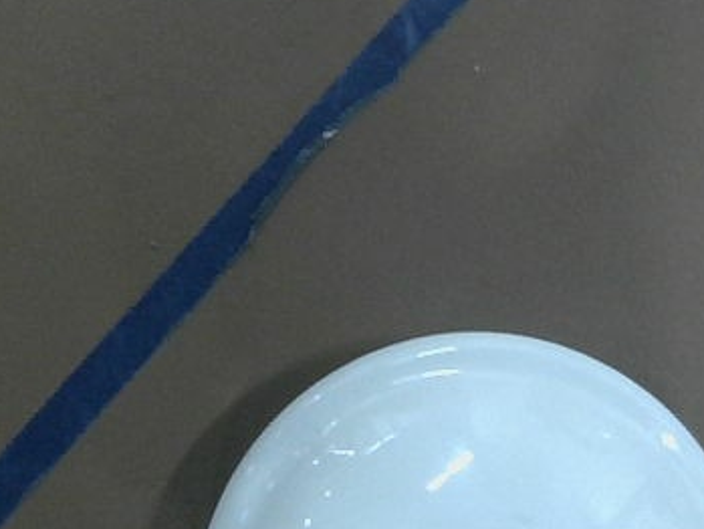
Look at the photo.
<question>How far does the surface at (573, 5) lie from the point of view of this shot in meters? Roughly is fine.</question>
<answer>0.20 meters</answer>
<question>The surface at (25, 398) — depth in meters? Roughly is fine.</question>
<answer>0.20 meters</answer>
<question>Say whether the surface at (103, 394) is located less than 0.4 meters from the camera that shot this. Write 1 for yes and 0 for no.</question>
<answer>1</answer>
<question>I want to know how far the surface at (291, 114) is from the camera. [meters] Roughly is fine.</question>
<answer>0.20 meters</answer>
<question>distance from camera to the surface at (616, 396) in meters? Roughly is fine.</question>
<answer>0.18 meters</answer>
